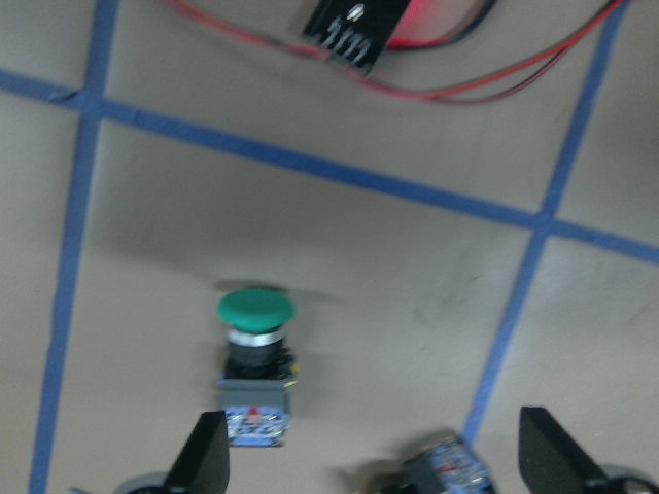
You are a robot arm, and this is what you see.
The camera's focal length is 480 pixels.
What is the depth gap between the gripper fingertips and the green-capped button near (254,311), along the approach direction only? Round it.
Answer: Close to 3 in.
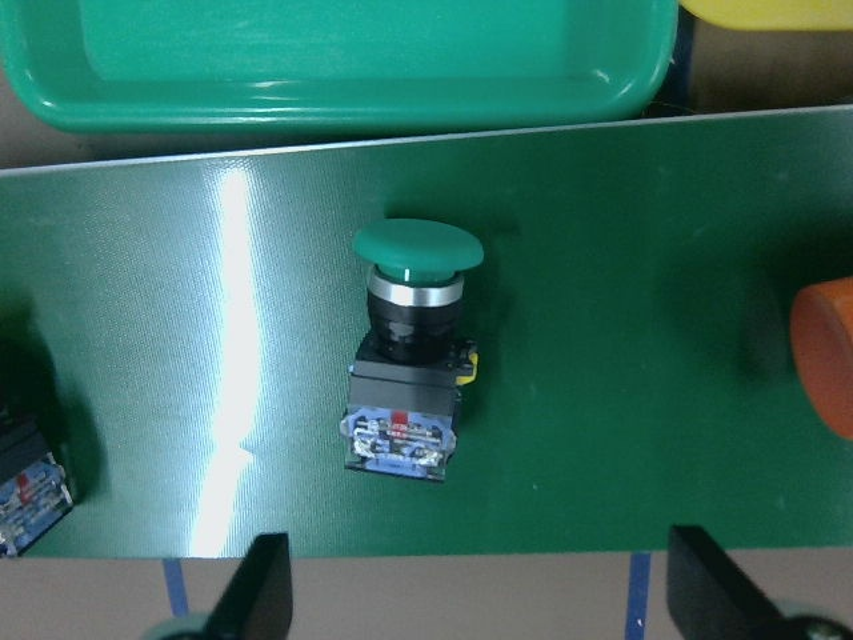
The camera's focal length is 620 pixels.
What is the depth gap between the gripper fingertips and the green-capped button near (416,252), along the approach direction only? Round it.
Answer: Close to 1 in.
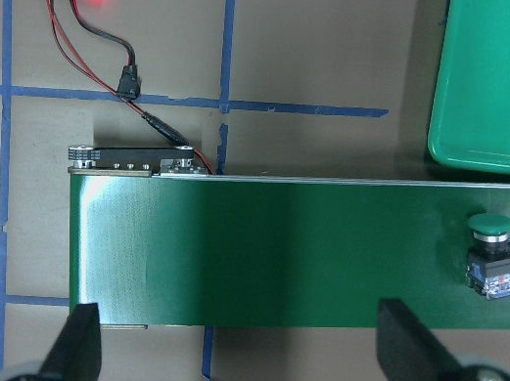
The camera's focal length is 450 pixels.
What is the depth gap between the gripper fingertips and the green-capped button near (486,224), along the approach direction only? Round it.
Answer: Close to 11 in.
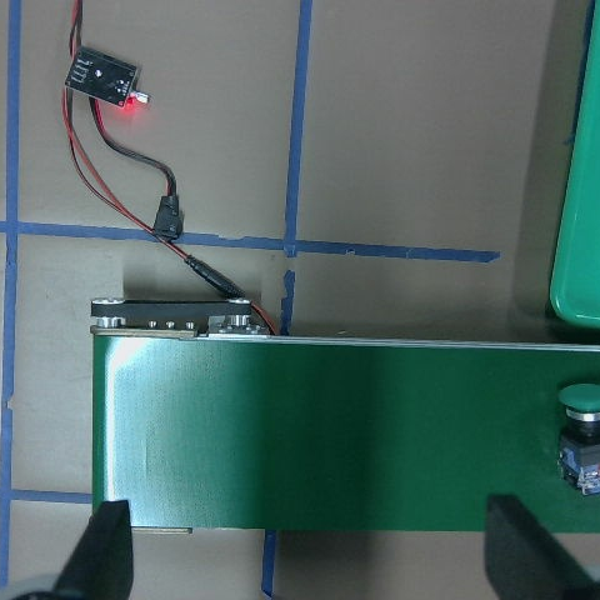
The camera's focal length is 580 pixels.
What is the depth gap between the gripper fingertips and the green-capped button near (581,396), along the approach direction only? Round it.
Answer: Close to 11 in.
